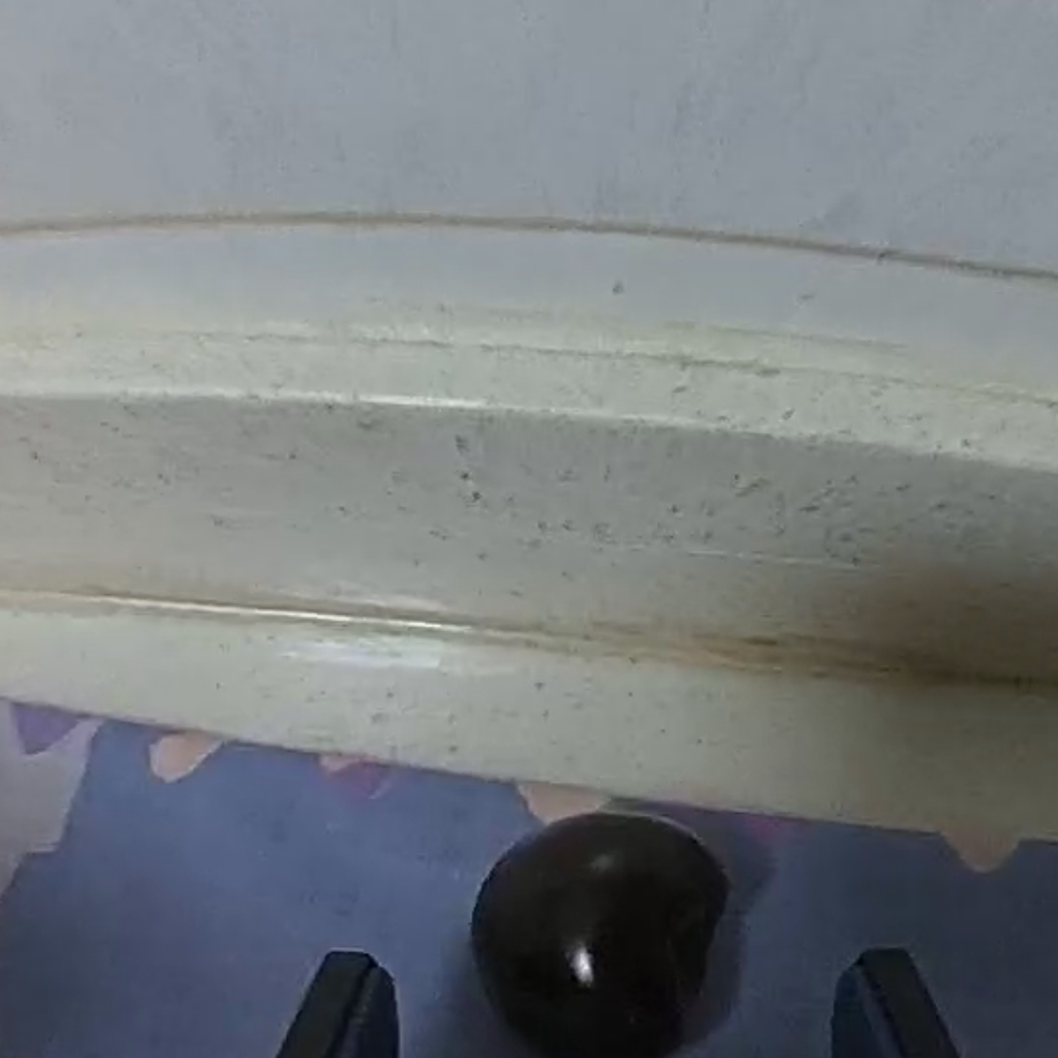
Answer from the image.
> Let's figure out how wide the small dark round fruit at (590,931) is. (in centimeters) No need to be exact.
3
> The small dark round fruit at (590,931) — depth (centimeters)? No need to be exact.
12
